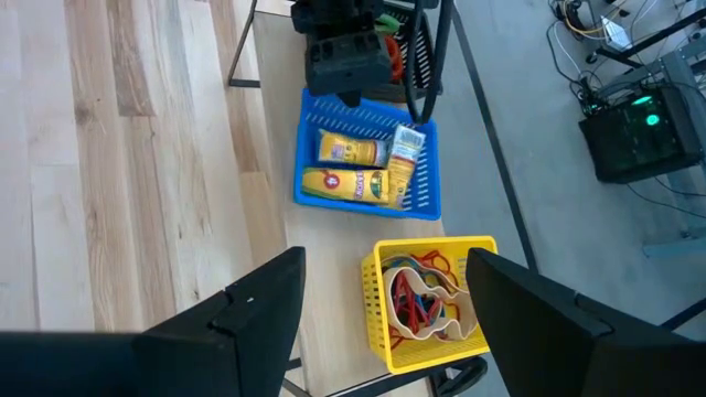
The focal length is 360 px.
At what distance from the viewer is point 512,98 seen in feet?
7.492

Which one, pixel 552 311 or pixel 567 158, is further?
pixel 567 158

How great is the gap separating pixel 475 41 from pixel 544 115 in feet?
2.244

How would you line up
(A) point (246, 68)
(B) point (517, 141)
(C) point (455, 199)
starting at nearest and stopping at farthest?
(A) point (246, 68)
(C) point (455, 199)
(B) point (517, 141)

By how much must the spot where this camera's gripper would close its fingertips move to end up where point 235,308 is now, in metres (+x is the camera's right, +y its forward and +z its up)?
(-0.032, -0.043, -0.002)

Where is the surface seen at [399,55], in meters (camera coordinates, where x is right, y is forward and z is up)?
(0.059, 0.454, 0.183)

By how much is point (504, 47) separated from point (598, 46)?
1116 millimetres

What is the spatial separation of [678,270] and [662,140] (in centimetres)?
111.8

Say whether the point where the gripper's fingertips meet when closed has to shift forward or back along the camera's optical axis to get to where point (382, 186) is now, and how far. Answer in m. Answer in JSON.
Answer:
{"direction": "forward", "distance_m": 0.235}

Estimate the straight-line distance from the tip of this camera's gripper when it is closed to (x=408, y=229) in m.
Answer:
0.311

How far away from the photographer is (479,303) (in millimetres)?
96

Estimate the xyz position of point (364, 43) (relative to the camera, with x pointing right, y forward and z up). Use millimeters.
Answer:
(8, 241, 106)

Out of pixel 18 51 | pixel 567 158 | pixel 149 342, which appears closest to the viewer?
pixel 149 342

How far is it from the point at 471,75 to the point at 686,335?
92.82 inches

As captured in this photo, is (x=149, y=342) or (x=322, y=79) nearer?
(x=149, y=342)

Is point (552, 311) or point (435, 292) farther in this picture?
point (435, 292)

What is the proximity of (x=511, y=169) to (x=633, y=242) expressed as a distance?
47.67 inches

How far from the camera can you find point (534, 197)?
6.932ft

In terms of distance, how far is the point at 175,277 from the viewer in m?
0.425

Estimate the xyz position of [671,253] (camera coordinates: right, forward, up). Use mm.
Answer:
(2295, 2561, -384)

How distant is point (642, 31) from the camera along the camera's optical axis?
2959 mm

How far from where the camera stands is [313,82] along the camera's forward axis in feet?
0.780

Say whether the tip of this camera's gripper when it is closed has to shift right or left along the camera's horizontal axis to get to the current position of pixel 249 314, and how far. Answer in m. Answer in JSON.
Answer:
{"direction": "left", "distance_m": 0.029}

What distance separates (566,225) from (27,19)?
2474mm

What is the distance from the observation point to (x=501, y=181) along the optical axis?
2.017 m

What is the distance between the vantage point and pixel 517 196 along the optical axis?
6.717ft

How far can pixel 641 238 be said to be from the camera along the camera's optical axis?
2.542m
